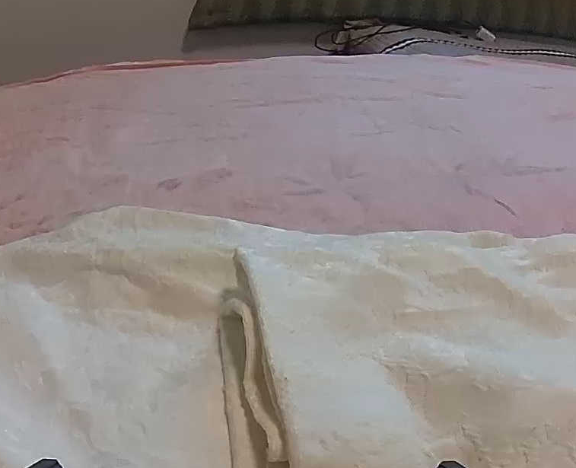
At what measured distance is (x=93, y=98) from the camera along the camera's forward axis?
524mm

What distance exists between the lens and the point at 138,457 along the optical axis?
14.7cm

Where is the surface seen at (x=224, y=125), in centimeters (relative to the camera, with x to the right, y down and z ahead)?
(-4.8, -8.4, 43.2)

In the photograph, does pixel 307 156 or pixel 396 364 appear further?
pixel 307 156

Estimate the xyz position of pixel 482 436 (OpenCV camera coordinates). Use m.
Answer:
(0.059, 0.058, 0.156)

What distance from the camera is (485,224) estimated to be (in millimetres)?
282

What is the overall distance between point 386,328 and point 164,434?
0.086 metres

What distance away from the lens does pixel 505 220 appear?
0.939 ft

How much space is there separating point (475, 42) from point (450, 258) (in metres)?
1.173

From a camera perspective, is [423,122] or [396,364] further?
[423,122]

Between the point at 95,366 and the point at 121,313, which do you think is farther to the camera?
the point at 121,313

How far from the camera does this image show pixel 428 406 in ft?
0.548

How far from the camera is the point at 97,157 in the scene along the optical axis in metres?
0.376

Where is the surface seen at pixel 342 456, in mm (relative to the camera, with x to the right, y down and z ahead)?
(15, 60, 147)

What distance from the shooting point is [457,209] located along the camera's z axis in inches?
11.68

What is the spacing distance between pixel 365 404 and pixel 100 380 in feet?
0.281

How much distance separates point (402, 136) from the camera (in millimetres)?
404

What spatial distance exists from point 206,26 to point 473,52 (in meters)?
0.635

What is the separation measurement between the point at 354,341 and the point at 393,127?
0.272 m

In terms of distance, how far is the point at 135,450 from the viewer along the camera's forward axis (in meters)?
0.150

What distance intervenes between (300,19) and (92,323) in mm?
1300

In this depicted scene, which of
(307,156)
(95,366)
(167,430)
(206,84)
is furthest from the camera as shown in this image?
(206,84)

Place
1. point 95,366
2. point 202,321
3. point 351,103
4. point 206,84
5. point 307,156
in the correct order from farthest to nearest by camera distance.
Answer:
point 206,84, point 351,103, point 307,156, point 202,321, point 95,366
